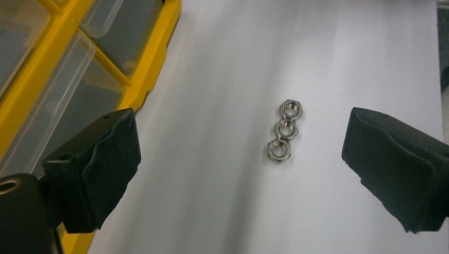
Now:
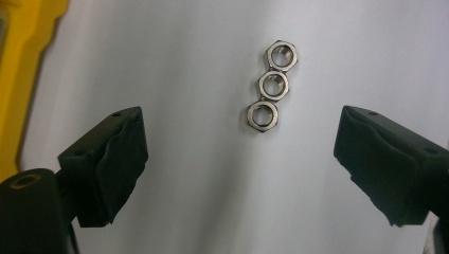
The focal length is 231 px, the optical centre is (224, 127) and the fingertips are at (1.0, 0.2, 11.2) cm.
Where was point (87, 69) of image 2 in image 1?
[159, 122]
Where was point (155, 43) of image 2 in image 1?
[204, 104]
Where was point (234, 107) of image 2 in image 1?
[259, 146]
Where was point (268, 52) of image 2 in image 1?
[281, 107]
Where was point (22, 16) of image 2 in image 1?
[131, 91]
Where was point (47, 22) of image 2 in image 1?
[142, 94]
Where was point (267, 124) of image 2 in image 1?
[283, 155]
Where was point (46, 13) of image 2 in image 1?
[143, 89]
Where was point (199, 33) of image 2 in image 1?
[234, 96]
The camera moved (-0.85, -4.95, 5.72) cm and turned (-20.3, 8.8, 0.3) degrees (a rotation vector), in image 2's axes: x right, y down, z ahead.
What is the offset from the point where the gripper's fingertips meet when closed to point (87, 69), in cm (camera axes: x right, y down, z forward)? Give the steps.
Match in image 1: (159, 122)
Lens distortion: small
With the camera's turn undone = (159, 122) rotated by (20.3, -8.8, -0.3) degrees = (111, 33)
Disparity in y = 33 − 69 = -36 px
Pixels from centre = 33 − 127 = -94 px
Depth = (focal length × move down − pixels from centre × move ahead) / disparity = (231 × (-4.95) − (-94) × 5.72) / (-36) = (-1143.45 − (-537.68)) / (-36) = -605.77 / (-36) = 16.8 cm
Right of the camera = (x − centre x) × depth / focal length = (87 − 224) × 16.8 / 231 = -10.0 cm
Down from the camera = (y − centre y) × depth / focal length = (69 − 127) × 16.8 / 231 = -4.2 cm
From the fingertips = (right, down, depth) − fingertips = (-10.0, -4.2, 16.8) − (1.0, 0.2, 11.2) = (-11.0, -4.4, 5.6) cm
Is that point where the fingertips would close? no
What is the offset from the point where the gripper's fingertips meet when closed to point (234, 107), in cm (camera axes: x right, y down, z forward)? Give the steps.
Match in image 1: (259, 146)
Lens distortion: small
With the camera's turn undone = (259, 146) rotated by (20.3, -8.8, -0.3) degrees = (223, 63)
Disparity in y = 63 − 107 = -44 px
Pixels from centre = 63 − 127 = -64 px
Depth = (focal length × move down − pixels from centre × move ahead) / disparity = (231 × (-4.95) − (-64) × 5.72) / (-44) = (-1143.45 − (-366.08)) / (-44) = -777.37 / (-44) = 17.7 cm
Right of the camera = (x − centre x) × depth / focal length = (234 − 224) × 17.7 / 231 = 0.8 cm
Down from the camera = (y − centre y) × depth / focal length = (107 − 127) × 17.7 / 231 = -1.5 cm
From the fingertips = (right, down, depth) − fingertips = (0.8, -1.5, 17.7) − (1.0, 0.2, 11.2) = (-0.2, -1.7, 6.5) cm
Is that point where the fingertips would close? no
